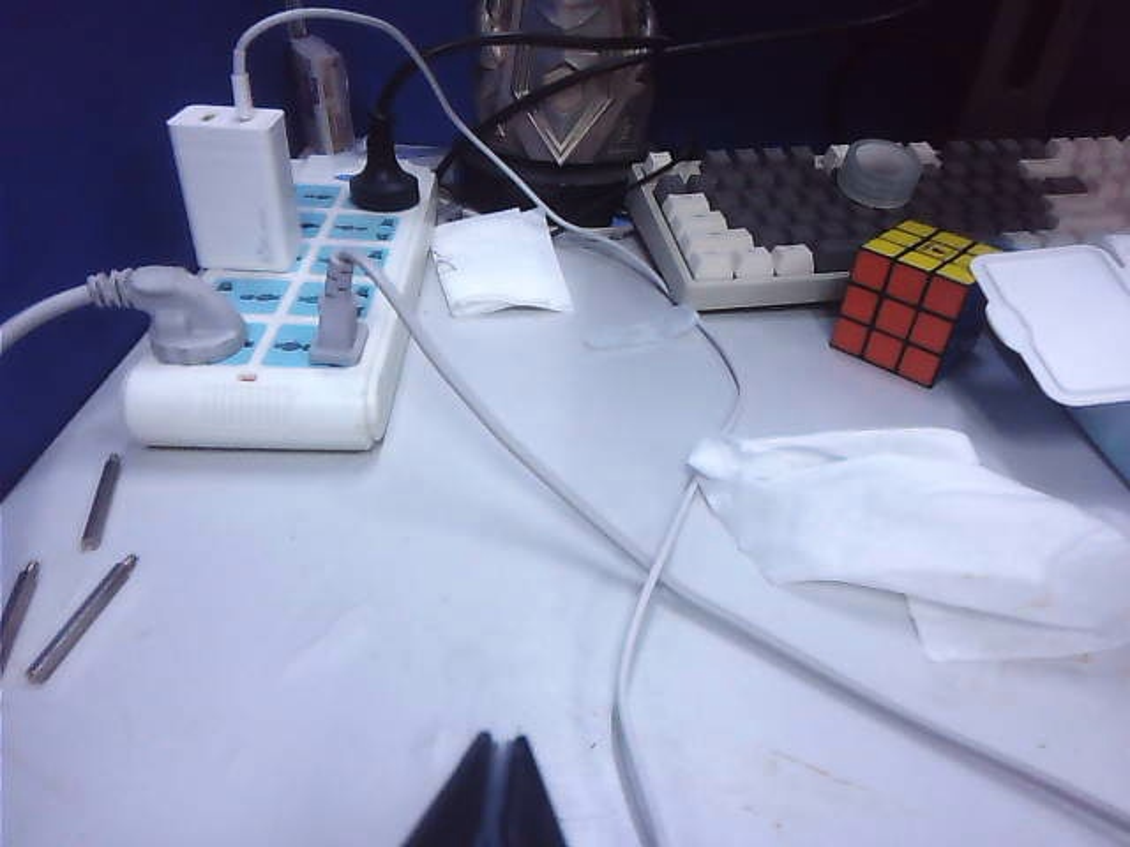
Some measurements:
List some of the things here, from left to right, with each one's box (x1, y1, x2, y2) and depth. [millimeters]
1. white cable: [0, 286, 92, 355]; 292 mm
2. metal screwdriver bit: [0, 559, 39, 674]; 262 mm
3. metal screwdriver bit: [26, 554, 138, 683]; 243 mm
4. metal screwdriver bit: [81, 453, 120, 551]; 304 mm
5. gray power plug: [87, 266, 247, 365]; 319 mm
6. white power strip: [124, 155, 436, 450]; 317 mm
7. white charging adapter: [168, 104, 300, 272]; 362 mm
8. gray power plug: [309, 256, 369, 367]; 329 mm
9. black power plug: [350, 115, 420, 212]; 455 mm
10. white tissue: [433, 210, 572, 318]; 470 mm
11. mechanical keyboard: [629, 138, 1130, 311]; 461 mm
12. white tissue: [690, 429, 1130, 660]; 299 mm
13. rubik's cube: [832, 221, 996, 386]; 387 mm
14. clear plastic cap: [837, 139, 922, 208]; 474 mm
15. white plastic lid: [973, 245, 1130, 406]; 352 mm

